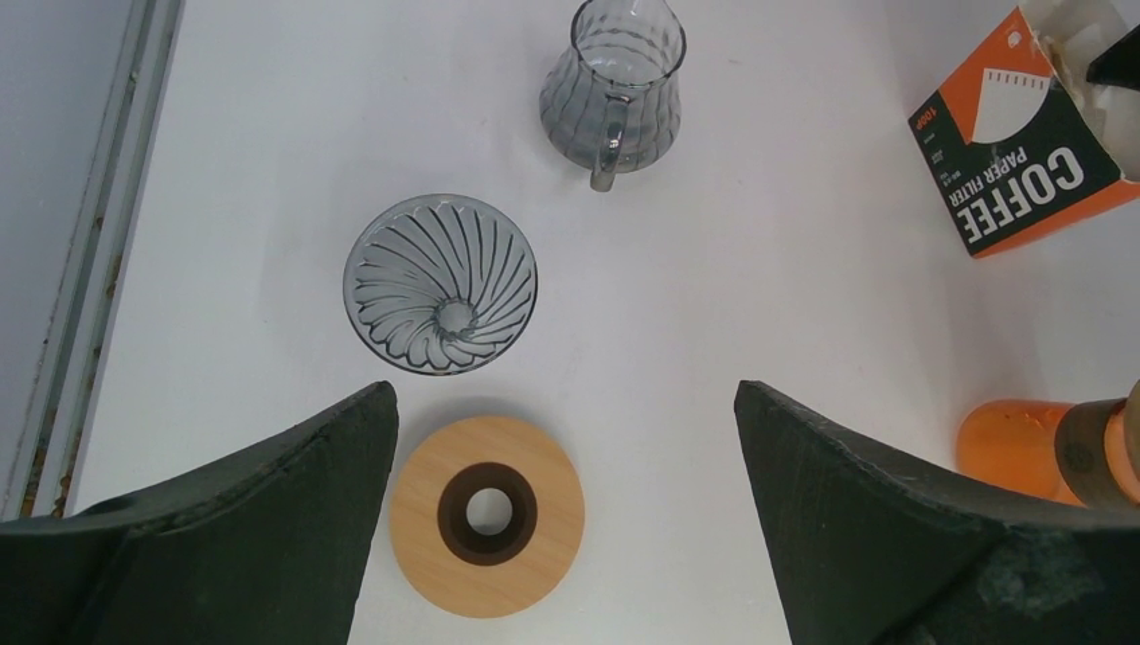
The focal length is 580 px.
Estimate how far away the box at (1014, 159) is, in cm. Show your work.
True size ≈ 13.8 cm
Endpoints: (955, 72), (1061, 227)
Apparent size = √((1061 − 955)² + (227 − 72)²) = 188 px
Depth = focal length × true size / apparent size = 580 × 13.8 / 188 = 42.6 cm
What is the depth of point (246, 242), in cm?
40.9
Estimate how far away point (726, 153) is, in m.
0.468
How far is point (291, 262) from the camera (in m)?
0.409
